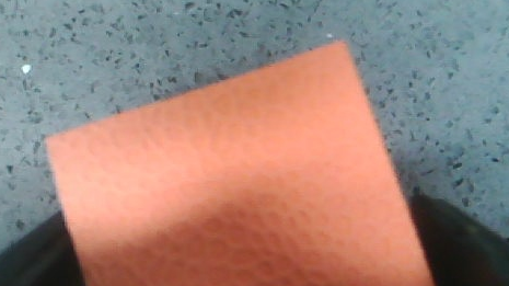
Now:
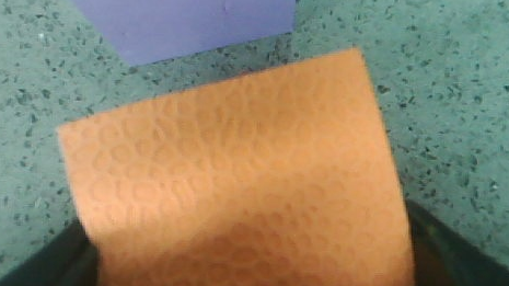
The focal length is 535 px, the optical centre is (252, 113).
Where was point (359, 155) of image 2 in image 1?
moved
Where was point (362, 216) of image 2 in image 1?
moved
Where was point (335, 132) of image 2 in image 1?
moved
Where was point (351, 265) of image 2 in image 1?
moved
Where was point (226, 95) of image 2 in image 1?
moved
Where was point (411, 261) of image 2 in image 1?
moved
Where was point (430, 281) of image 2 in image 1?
on the gripper
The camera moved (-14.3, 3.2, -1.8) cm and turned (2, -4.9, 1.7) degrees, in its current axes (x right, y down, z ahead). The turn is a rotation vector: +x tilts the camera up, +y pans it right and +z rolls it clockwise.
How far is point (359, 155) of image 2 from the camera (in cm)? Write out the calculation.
In image 1: it moved, so can't triangulate
Depth by eye ≈ 9.9 cm
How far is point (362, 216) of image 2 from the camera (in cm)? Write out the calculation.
In image 1: it moved, so can't triangulate
Depth by eye ≈ 9.7 cm
